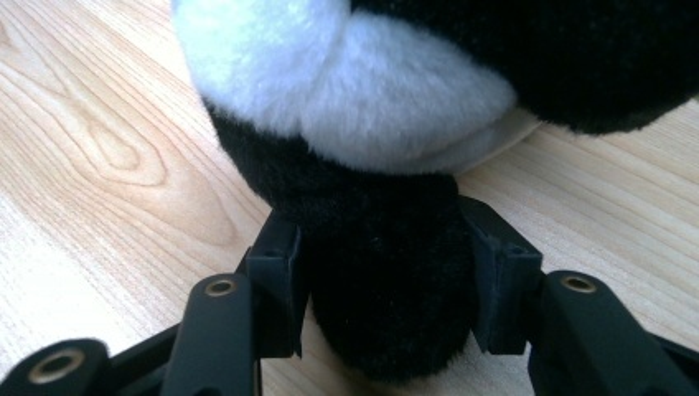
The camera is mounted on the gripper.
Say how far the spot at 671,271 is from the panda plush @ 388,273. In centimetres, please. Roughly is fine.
11
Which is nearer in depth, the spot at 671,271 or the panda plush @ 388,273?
panda plush @ 388,273
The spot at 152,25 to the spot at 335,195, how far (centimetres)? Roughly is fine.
17
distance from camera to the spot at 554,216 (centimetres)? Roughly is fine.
13
